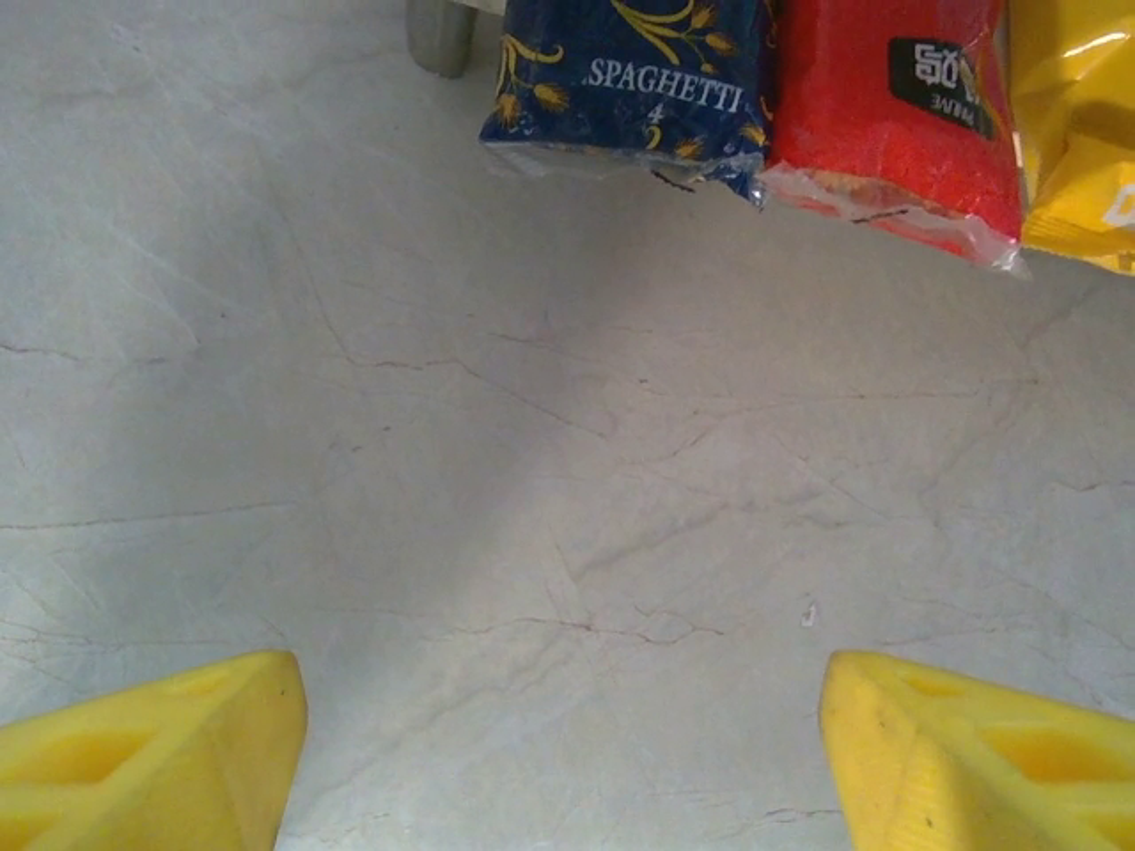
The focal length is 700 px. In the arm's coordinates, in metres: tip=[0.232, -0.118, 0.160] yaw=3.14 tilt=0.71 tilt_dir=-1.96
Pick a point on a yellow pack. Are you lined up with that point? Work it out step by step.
Yellow pack: at (1070, 45)
Going straight down, the gripper lands at: (427, 618)
Error right in the image ≈ 0.191 m
Error up in the image ≈ 0.181 m
Image right, in the arm's axes = (cos(yaw), sin(yaw)) = (cos(3.14), sin(3.14)) = (-1.000, 0.002)
Image up, in the arm's axes = (-sin(yaw), cos(yaw)) = (-0.002, -1.000)
Move = error right × image right + error up × image up = 0.191 × (-1.000, 0.002) + 0.181 × (-0.002, -1.000) = (-0.191, -0.181) m
New position = tip + move = (0.232, -0.118) + (-0.191, -0.181) = (0.041, -0.299) m
Distance to move = √((-0.191)² + (-0.181)²) = 0.263 m
Lined up (within 0.02 m)? 0.263 ≥ 0.02, so no
